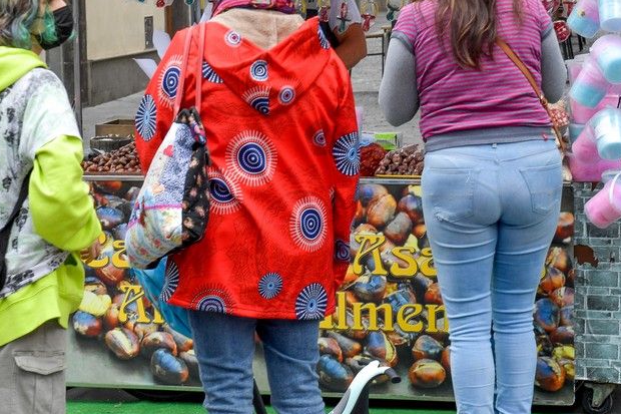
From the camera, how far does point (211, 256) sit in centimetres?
727

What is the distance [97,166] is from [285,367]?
12.0ft

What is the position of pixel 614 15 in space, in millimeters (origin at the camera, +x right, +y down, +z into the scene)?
(980, -617, 8961)

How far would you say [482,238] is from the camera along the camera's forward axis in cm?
837

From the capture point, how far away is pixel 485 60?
817 cm

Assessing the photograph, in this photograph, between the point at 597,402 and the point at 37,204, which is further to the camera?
the point at 597,402

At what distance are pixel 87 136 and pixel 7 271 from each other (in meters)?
19.7

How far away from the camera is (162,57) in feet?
25.9

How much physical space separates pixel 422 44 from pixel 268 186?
111cm

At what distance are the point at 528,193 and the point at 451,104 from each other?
13.8 inches

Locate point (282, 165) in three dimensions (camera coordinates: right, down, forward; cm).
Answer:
(-7, -11, 734)

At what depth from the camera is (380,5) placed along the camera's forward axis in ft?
258

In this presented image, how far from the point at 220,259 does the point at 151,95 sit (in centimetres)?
50

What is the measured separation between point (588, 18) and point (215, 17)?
2.23m

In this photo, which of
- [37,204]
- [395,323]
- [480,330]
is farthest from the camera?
[395,323]

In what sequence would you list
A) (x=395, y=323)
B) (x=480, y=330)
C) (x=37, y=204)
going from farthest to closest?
1. (x=395, y=323)
2. (x=480, y=330)
3. (x=37, y=204)

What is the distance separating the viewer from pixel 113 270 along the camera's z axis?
1093cm

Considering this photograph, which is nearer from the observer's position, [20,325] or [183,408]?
[20,325]

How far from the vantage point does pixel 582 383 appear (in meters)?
10.5

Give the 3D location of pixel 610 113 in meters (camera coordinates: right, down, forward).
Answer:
(0.98, -0.30, 9.05)

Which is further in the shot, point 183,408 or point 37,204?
point 183,408

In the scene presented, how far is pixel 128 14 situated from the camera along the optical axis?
3990 centimetres

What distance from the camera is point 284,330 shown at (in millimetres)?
7460
